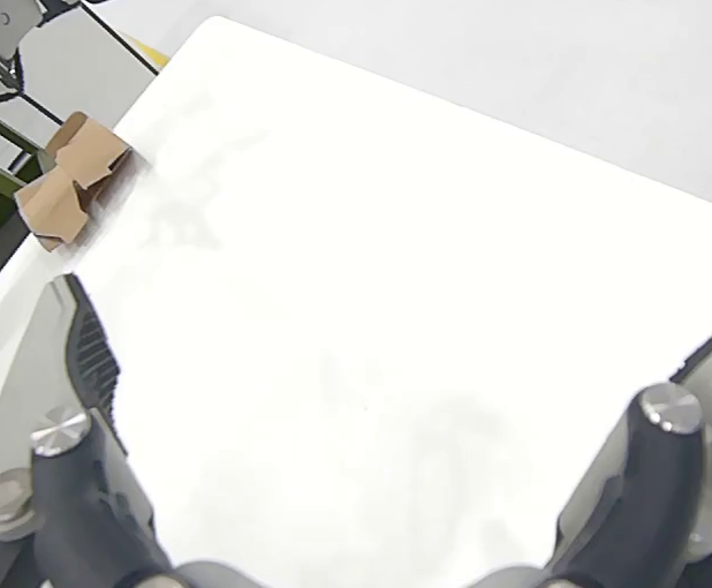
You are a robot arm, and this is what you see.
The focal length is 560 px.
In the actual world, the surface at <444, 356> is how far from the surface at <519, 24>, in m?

1.208 metres

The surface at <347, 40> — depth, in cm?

160.6 centimetres

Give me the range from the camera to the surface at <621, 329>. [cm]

28.2 centimetres

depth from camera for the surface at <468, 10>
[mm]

1379 millimetres

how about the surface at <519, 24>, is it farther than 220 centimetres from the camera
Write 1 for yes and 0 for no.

0

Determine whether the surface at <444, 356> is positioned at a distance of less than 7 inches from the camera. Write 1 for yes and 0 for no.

0

